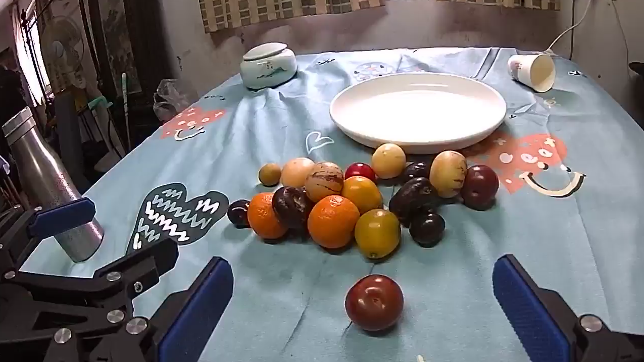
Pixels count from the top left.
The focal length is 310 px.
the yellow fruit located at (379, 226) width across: 39 millimeters.
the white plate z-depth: 462 millimeters.
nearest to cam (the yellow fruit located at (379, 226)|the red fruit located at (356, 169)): The yellow fruit.
